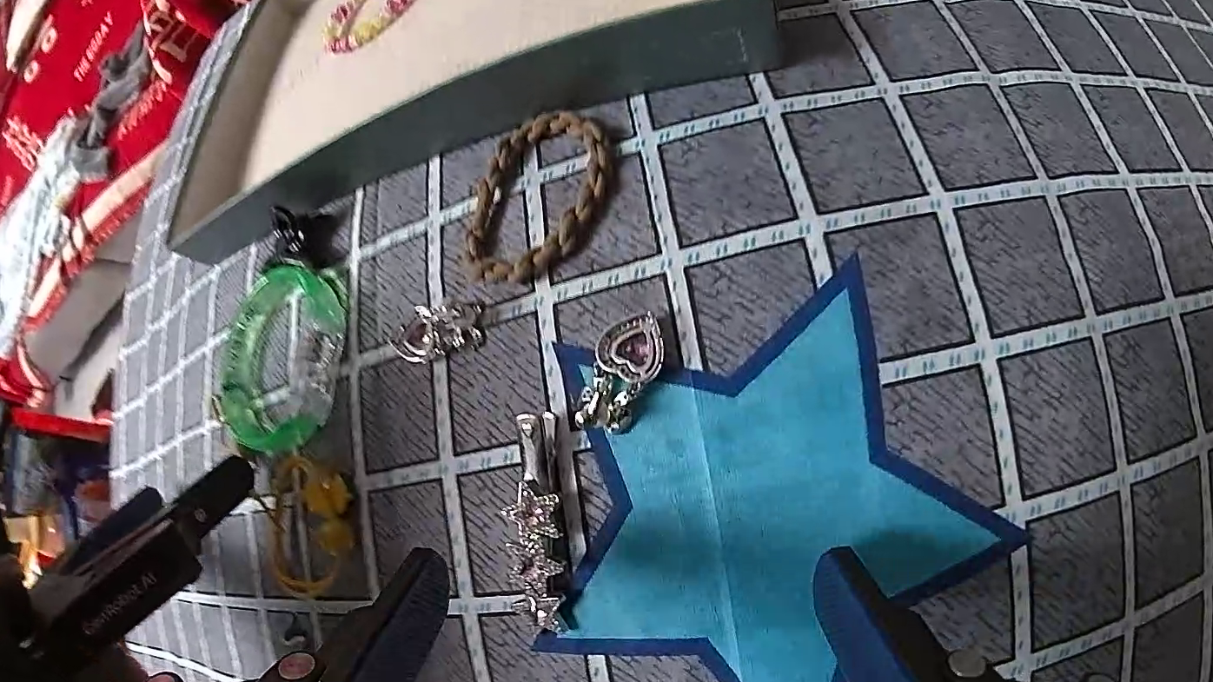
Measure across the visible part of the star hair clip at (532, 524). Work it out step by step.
Physical size ≈ 6.2 cm
Edges: (524, 413), (540, 628)
Size in pixels = sqrt((540 - 524)^2 + (628 - 413)^2) = 216 px
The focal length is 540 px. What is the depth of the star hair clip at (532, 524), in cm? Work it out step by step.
Depth = focal length * physical size / size in pixels = 540 * 6.2 / 216 = 15.5 cm
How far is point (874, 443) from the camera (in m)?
0.124
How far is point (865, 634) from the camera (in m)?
0.084
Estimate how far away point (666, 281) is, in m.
0.144
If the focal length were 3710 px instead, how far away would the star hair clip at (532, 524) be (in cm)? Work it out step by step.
Depth = focal length * physical size / size in pixels = 3710 * 6.2 / 216 = 106.5 cm
